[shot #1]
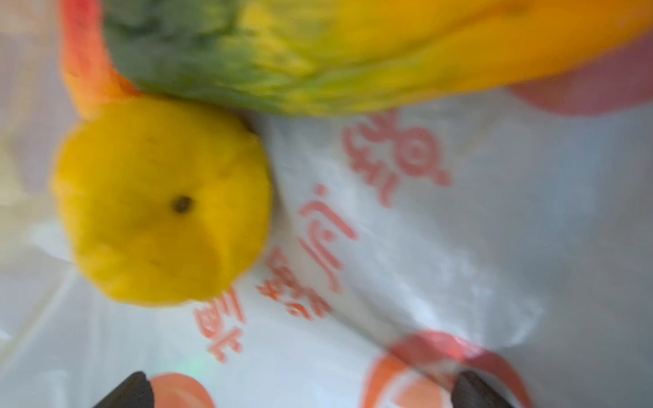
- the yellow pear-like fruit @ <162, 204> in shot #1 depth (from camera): 0.093 m
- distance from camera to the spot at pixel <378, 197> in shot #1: 0.094 m
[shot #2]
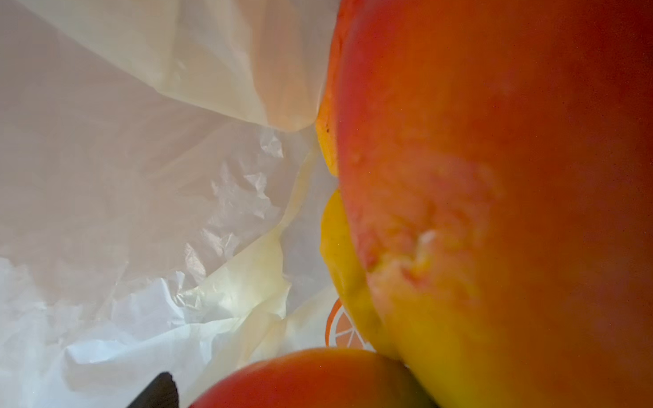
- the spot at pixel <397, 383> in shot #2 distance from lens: 0.074 m
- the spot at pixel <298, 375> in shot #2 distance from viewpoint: 0.073 m
